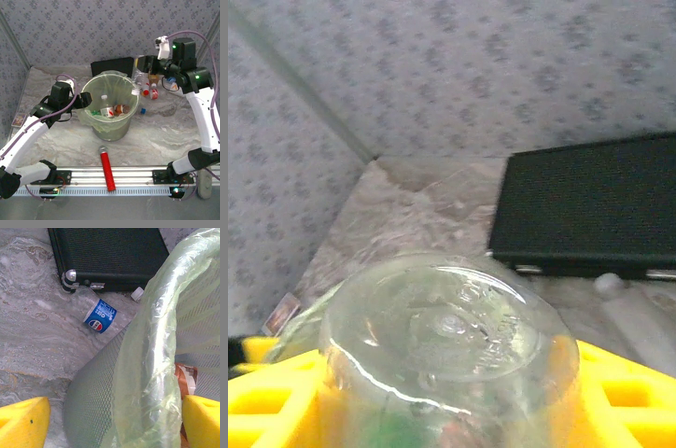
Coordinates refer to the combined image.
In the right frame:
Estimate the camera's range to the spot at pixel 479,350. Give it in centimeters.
7.4 cm.
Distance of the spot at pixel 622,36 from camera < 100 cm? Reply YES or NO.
YES.
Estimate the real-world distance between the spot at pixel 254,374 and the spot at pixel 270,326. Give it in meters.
0.795 m.
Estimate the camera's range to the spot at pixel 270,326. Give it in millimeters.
763 mm.
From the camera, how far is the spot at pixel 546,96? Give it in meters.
0.567 m.
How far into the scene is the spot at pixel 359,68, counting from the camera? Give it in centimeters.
69.3 cm.
